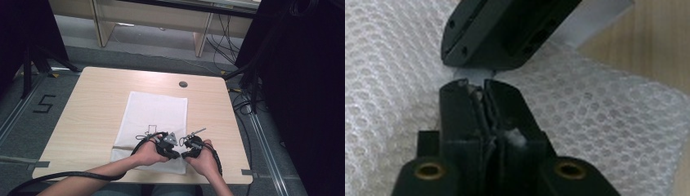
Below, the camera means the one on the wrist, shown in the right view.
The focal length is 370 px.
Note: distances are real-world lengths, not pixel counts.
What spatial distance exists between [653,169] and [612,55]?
0.047 metres

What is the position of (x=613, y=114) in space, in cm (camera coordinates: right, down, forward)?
(2.9, 0.5, 12.5)

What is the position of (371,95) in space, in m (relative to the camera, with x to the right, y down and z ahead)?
(-0.043, -0.001, 0.106)

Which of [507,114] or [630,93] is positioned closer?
[507,114]

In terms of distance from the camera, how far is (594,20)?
5.33 inches

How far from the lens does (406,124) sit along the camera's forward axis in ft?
0.347

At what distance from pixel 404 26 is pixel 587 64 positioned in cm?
6.2

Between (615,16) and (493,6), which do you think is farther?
(615,16)

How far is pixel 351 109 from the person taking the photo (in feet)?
0.336

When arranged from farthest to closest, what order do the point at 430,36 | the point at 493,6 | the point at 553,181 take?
the point at 430,36 > the point at 493,6 > the point at 553,181

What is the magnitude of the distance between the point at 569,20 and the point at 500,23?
4.3 cm

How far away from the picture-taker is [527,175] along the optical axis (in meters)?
0.076

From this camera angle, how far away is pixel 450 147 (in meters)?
0.072

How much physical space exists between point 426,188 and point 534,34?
0.057 m

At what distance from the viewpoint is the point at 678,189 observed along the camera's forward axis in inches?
5.24

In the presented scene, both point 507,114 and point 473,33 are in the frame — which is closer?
point 507,114

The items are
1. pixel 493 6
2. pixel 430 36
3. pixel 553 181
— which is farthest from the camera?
pixel 430 36

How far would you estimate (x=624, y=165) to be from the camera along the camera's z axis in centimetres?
12.0

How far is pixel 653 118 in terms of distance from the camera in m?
0.126

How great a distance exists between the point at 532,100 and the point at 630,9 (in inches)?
2.72

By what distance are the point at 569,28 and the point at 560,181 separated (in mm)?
77

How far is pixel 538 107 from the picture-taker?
121mm

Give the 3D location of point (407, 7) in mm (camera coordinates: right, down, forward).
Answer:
(-38, -31, 122)
